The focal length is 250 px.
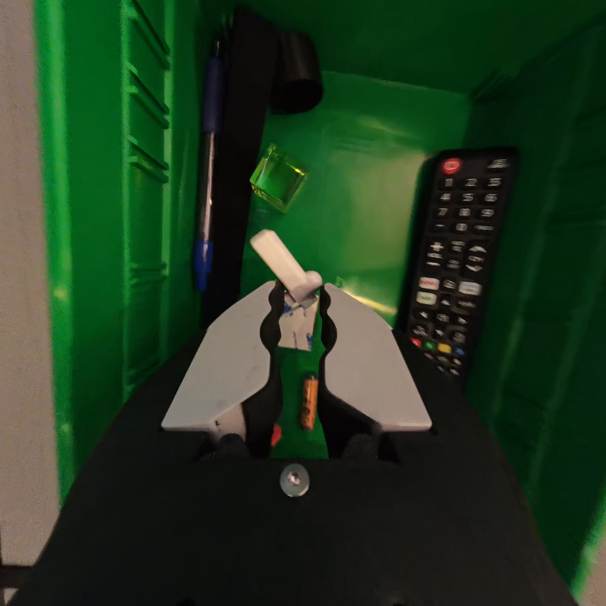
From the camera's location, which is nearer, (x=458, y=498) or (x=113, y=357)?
(x=458, y=498)

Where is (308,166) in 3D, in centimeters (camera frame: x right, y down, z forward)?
(0.3, -9.0, 16.9)

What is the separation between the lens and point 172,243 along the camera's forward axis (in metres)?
0.13

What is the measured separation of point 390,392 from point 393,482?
0.03 meters

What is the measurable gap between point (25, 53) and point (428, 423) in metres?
0.28

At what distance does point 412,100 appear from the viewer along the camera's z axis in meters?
0.17

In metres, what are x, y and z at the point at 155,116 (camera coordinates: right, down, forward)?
(-0.062, -0.078, 0.106)

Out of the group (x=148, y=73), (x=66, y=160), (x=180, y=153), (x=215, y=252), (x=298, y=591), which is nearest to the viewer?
(x=298, y=591)

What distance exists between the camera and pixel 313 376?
7.45 inches

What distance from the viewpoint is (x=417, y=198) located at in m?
0.18

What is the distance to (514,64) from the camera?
141 mm

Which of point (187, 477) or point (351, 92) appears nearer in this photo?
point (187, 477)

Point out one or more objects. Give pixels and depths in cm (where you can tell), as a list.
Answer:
- clear cube (278, 176)
- black remote (458, 256): 16.1 cm
- small white hook (283, 262): 13.0 cm
- green box (98, 196): 8.5 cm
- blue pen (207, 171): 14.3 cm

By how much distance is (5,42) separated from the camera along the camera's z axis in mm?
148

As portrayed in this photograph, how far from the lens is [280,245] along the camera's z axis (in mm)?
128

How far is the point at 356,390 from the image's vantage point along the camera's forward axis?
72 millimetres

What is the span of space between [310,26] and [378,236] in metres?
0.12

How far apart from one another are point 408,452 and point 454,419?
0.055ft
